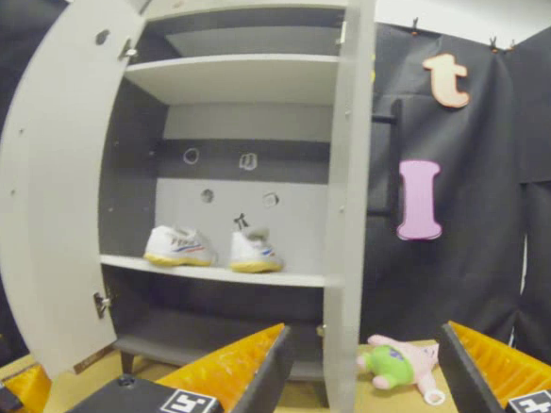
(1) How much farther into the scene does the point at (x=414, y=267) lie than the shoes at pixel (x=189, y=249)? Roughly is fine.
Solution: 35 cm.
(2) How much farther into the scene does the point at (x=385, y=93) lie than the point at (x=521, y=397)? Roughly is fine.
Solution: 91 cm.
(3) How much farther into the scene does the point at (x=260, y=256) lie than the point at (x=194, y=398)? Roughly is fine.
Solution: 45 cm.
